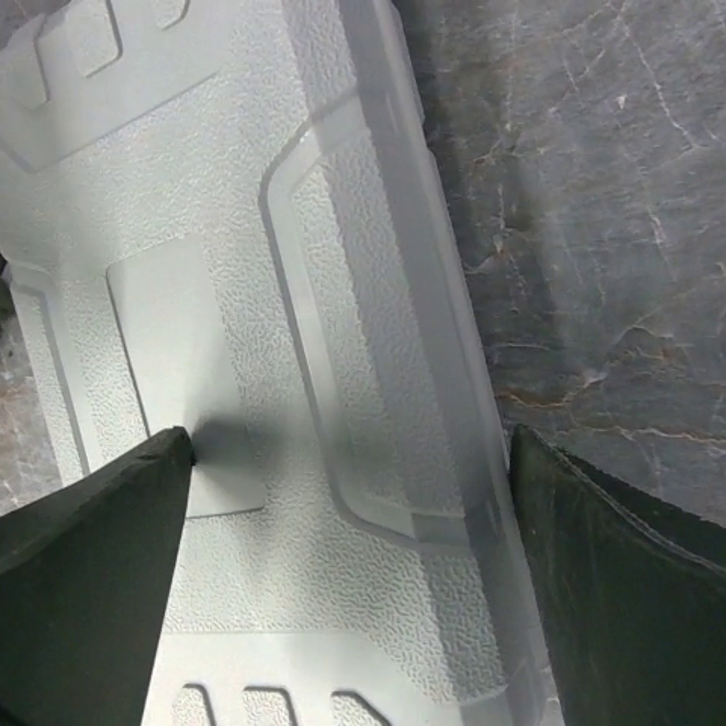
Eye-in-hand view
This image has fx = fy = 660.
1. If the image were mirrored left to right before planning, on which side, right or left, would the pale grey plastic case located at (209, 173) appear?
right
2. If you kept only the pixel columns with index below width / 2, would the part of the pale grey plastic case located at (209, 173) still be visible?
yes
